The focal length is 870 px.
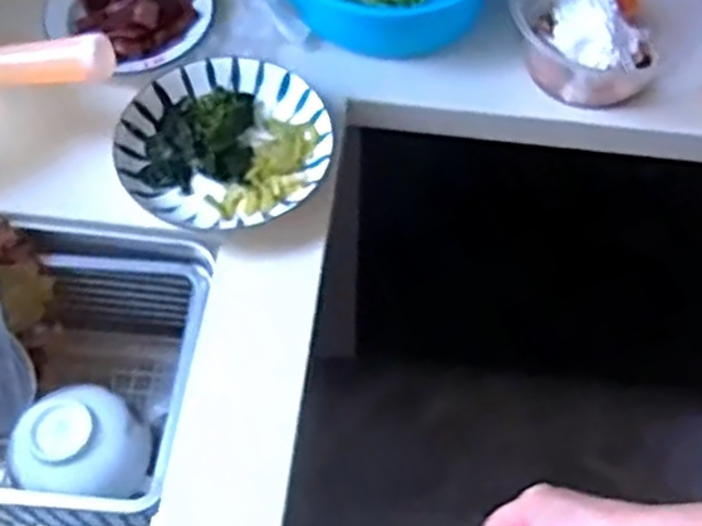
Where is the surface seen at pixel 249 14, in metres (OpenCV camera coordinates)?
(-0.097, -0.239, 0.828)

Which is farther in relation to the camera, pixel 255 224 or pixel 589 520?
pixel 255 224

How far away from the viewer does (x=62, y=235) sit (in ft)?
2.431

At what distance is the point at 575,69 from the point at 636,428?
915 mm

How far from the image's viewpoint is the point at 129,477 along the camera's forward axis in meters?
0.755

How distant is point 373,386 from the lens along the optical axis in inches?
58.94

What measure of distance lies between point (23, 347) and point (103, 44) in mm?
266

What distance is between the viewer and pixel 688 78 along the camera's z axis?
81.3 cm

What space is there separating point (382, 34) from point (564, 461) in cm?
96.0

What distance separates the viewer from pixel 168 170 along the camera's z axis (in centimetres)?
74.4

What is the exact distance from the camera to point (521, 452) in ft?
5.009

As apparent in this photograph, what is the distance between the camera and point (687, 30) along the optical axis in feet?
2.727

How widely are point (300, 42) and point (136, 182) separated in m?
0.222

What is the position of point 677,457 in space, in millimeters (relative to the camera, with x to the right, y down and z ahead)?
(564, 334, 1499)

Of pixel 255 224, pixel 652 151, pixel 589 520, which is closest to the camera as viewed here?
pixel 589 520

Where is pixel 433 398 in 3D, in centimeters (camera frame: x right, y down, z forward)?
(14.4, 23.3, 151.0)

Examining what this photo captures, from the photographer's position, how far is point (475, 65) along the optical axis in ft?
2.729

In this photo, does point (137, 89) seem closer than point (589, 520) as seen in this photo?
No

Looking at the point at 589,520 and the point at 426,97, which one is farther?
the point at 426,97

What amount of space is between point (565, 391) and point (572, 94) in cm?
83.0

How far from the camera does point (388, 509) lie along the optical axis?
59.97 inches

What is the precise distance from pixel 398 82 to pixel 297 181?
16.8 cm

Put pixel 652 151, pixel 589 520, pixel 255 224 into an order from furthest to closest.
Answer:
pixel 652 151
pixel 255 224
pixel 589 520
